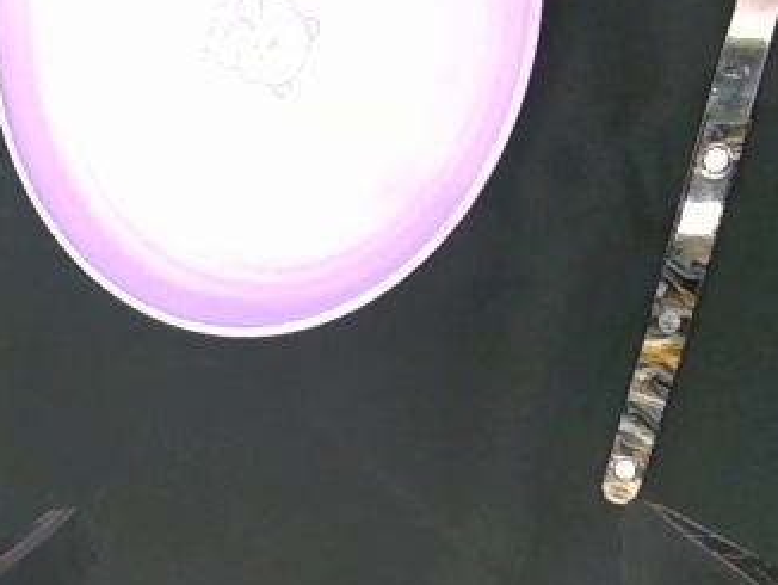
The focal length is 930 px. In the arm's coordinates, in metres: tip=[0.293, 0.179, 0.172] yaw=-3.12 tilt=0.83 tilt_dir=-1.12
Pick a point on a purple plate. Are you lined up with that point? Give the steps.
Purple plate: pixel (266, 39)
Spot straight below the gripper: (574, 403)
Error right in the image ~ -0.107 m
Error up in the image ~ 0.122 m
Image right, in the arm's axes = (cos(yaw), sin(yaw)) = (cos(-3.12), sin(-3.12)) = (-1.000, -0.022)
Image up, in the arm's axes = (-sin(yaw), cos(yaw)) = (0.022, -1.000)
Move = error right * image right + error up * image up = -0.107 * (-1.000, -0.022) + 0.122 * (0.022, -1.000) = (0.110, -0.120) m
New position = tip + move = (0.293, 0.179) + (0.110, -0.120) = (0.403, 0.059) m
Distance to move = sqrt(0.110**2 + (-0.120)**2) = 0.163 m
Lined up (within 0.02 m)? 0.163 >= 0.02, so no
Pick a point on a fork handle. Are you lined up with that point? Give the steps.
Fork handle: pixel (743, 60)
Spot straight below the gripper: (574, 403)
Error right in the image ~ 0.047 m
Error up in the image ~ 0.101 m
Image right, in the arm's axes = (cos(yaw), sin(yaw)) = (cos(-3.12), sin(-3.12)) = (-1.000, -0.022)
Image up, in the arm's axes = (-sin(yaw), cos(yaw)) = (0.022, -1.000)
Move = error right * image right + error up * image up = 0.047 * (-1.000, -0.022) + 0.101 * (0.022, -1.000) = (-0.045, -0.102) m
New position = tip + move = (0.293, 0.179) + (-0.045, -0.102) = (0.248, 0.077) m
Distance to move = sqrt((-0.045)**2 + (-0.102)**2) = 0.111 m
Lined up (within 0.02 m)? 0.111 >= 0.02, so no
